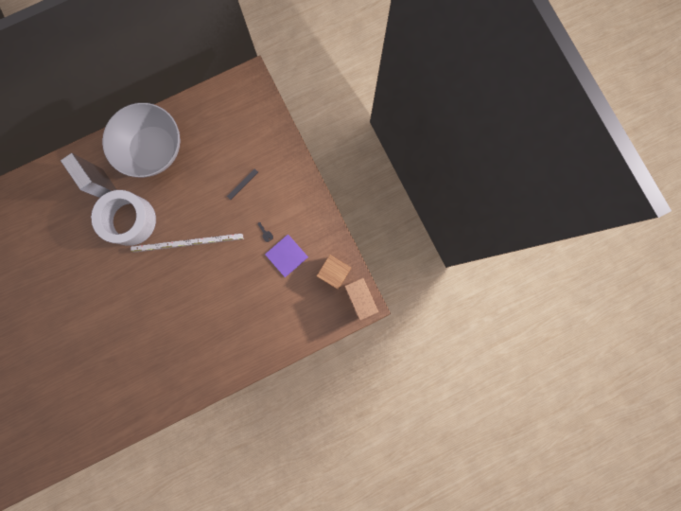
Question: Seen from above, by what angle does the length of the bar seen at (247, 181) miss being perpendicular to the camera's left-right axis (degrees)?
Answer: 43 degrees

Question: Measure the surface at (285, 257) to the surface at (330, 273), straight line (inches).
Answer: 4.5 in

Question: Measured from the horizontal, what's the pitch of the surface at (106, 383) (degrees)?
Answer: 0 degrees

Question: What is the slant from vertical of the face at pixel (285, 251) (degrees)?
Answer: 90 degrees

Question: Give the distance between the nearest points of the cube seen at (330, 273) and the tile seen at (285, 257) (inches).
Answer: 1.6 in

